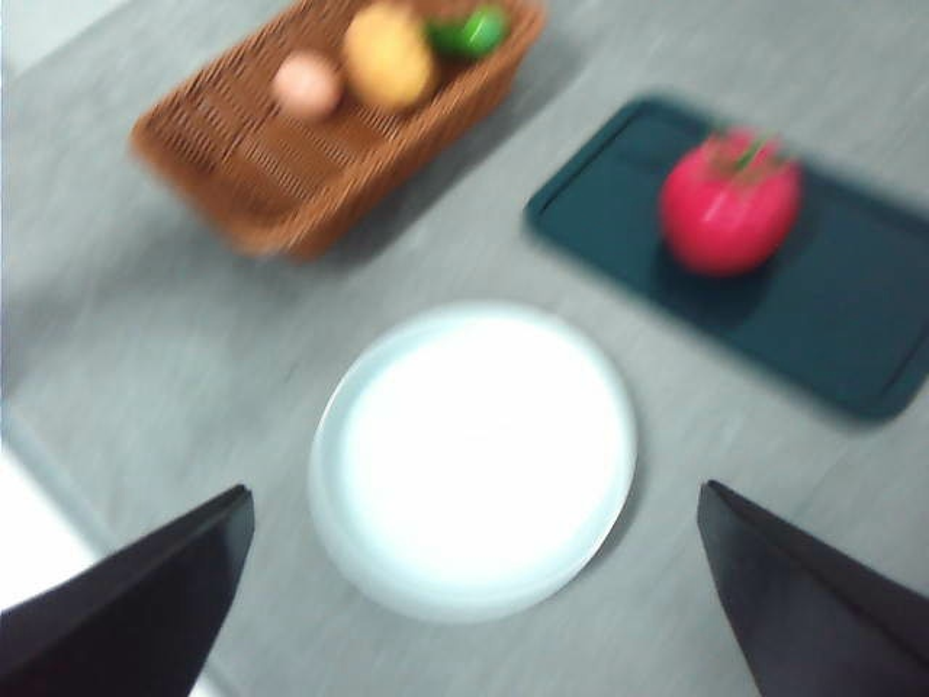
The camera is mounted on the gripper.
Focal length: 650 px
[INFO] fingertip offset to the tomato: right: 143 mm / up: 14 mm / forward: 272 mm
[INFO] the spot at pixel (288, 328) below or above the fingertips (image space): above
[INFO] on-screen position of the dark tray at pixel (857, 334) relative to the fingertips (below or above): above
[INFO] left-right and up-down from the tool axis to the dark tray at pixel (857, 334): right: 225 mm / down: 62 mm
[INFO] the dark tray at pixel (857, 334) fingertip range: 350 mm
